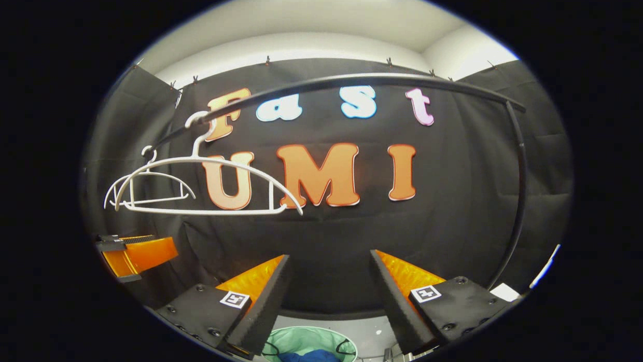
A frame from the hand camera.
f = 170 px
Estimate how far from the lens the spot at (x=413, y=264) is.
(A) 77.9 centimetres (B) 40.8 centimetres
A
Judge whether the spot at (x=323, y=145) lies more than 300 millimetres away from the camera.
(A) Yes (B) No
A
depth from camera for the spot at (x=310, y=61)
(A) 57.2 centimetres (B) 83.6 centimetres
B
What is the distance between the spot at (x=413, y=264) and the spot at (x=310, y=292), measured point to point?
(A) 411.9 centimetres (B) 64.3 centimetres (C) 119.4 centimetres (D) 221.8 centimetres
B
